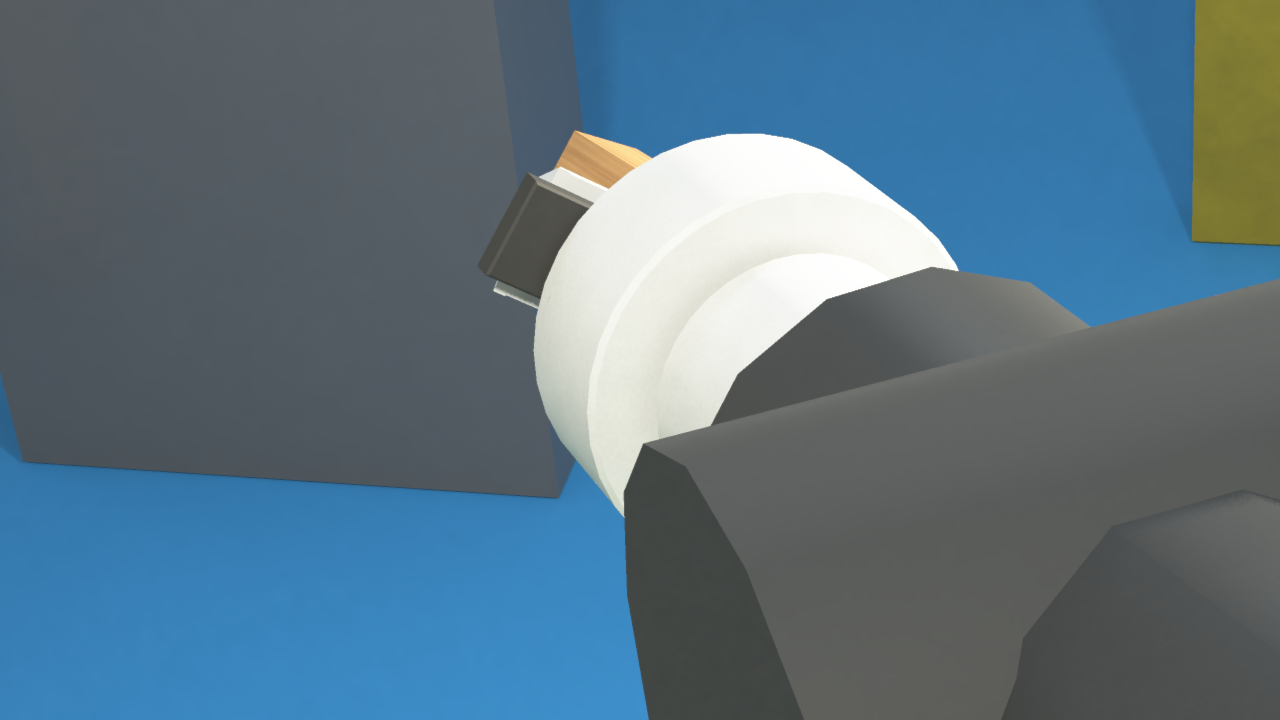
- the spot at (609, 630) z-depth (centimetres): 209.1
- the spot at (1047, 297) distance from the spot at (773, 269) (centimetres): 5.8
- depth to the spot at (652, 202) (centimetres): 50.0
- the spot at (773, 269) z distance from camera (centimetres): 48.7
